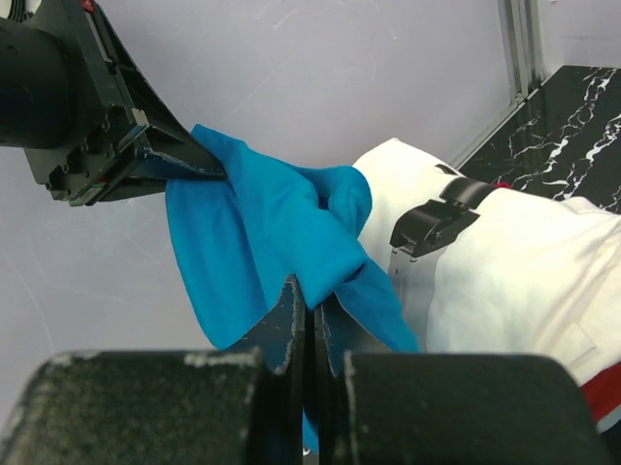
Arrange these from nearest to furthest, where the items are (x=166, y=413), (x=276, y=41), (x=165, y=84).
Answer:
(x=166, y=413)
(x=165, y=84)
(x=276, y=41)

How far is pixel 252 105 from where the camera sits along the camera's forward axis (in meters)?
0.361

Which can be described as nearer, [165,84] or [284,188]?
[284,188]

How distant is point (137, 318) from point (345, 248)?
341mm

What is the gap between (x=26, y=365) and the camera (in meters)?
0.353

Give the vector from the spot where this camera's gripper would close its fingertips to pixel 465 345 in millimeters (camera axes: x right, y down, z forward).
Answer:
(92, 46, 77)

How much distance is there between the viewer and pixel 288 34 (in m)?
0.350

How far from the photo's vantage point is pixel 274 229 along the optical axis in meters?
0.153

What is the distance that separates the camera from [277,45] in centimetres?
34.8

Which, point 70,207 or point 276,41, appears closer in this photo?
point 70,207

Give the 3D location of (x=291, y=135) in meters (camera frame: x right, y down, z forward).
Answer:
(-0.024, -0.106, 0.395)

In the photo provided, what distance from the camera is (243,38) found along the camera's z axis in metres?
0.330

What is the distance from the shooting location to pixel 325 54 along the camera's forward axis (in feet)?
1.234

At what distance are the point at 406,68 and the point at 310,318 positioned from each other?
41.0 centimetres

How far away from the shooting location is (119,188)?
0.708 ft

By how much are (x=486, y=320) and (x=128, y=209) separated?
0.304m

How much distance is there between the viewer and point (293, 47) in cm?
35.7

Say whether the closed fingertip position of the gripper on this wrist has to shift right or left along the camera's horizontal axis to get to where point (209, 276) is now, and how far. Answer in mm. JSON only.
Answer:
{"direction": "left", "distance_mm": 56}

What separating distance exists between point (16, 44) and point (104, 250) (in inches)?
8.74

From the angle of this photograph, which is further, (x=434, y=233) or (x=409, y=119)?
(x=409, y=119)

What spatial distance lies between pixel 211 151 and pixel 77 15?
0.348 feet

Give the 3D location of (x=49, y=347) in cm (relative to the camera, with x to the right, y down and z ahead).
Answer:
(-25.2, 10.5, 35.6)

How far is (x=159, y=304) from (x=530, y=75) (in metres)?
0.559

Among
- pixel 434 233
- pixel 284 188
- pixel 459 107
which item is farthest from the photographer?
pixel 459 107

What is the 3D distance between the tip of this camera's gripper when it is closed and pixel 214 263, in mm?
85

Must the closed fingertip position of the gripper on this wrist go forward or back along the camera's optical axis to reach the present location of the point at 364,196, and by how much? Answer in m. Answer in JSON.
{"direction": "forward", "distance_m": 0.019}

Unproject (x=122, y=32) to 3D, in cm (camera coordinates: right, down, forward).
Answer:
(-14.5, -15.5, 28.4)
